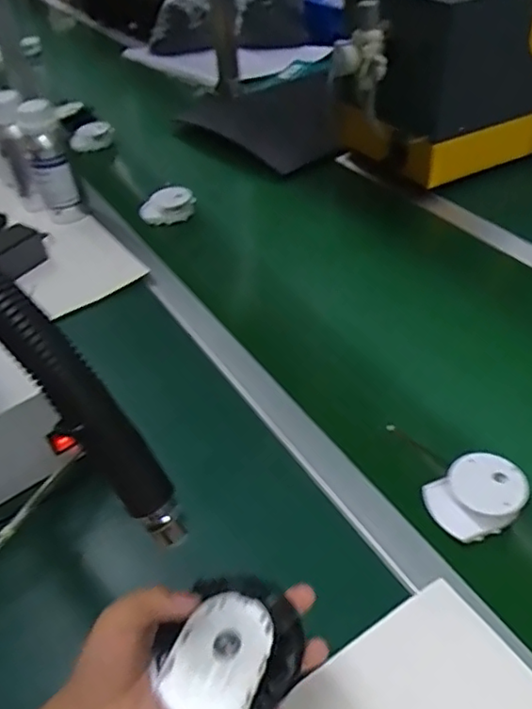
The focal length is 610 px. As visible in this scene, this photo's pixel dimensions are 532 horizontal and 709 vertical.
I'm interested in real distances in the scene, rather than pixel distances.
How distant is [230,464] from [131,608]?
0.386 meters

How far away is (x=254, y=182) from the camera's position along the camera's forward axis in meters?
1.437

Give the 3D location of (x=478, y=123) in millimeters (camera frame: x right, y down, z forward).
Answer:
(333, -361, 935)

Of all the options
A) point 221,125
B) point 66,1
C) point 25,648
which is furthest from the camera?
point 66,1

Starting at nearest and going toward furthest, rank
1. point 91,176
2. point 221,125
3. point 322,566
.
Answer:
1. point 322,566
2. point 91,176
3. point 221,125

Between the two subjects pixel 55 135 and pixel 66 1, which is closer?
pixel 55 135

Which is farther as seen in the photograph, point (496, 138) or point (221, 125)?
point (221, 125)

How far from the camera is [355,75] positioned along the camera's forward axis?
0.932 m

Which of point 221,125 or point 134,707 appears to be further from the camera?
point 221,125

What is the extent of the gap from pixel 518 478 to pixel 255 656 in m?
0.285

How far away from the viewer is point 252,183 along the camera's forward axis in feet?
4.726

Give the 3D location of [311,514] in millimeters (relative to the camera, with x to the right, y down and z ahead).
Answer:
(60, 211, 802)

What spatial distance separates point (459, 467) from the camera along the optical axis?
548 mm

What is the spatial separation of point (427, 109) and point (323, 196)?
0.736 feet

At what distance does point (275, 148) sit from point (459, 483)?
3.506ft

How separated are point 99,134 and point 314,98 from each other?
50.8 centimetres

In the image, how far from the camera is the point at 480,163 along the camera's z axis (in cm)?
97.0

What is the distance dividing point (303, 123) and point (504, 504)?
1.118 meters

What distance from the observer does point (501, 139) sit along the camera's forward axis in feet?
3.171

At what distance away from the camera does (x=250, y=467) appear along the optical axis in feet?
2.497

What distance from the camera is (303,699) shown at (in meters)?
0.444

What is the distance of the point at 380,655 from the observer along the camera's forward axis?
462mm

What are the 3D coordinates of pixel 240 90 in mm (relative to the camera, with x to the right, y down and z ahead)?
(-58, -607, 1389)
